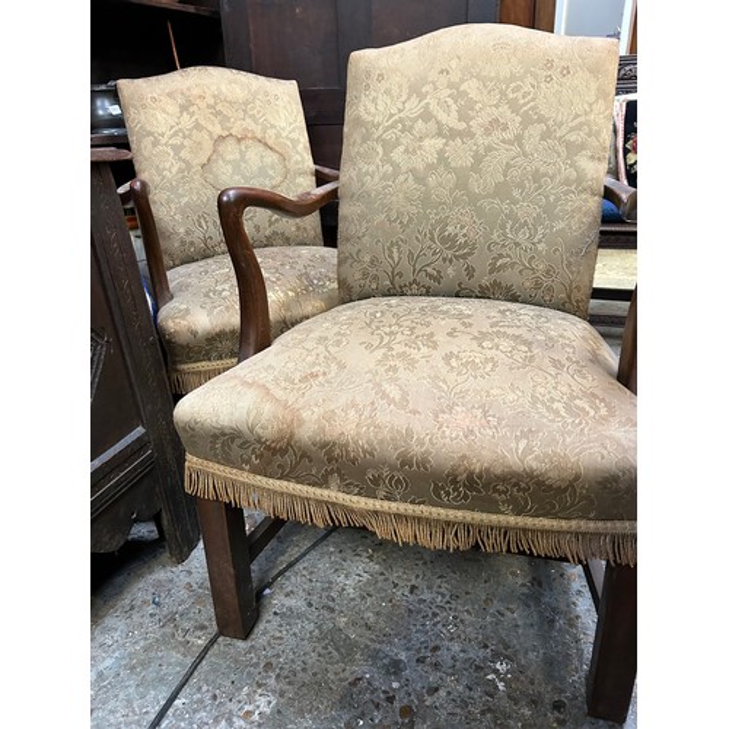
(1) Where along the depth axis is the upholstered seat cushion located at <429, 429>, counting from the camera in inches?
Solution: ~37.6in
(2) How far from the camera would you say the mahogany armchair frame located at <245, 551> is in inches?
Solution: ~47.4in
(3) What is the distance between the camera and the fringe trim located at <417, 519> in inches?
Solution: ~39.3in
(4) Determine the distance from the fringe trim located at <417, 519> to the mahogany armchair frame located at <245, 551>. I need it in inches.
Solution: ~13.2in
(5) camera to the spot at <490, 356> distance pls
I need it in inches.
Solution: ~41.0in
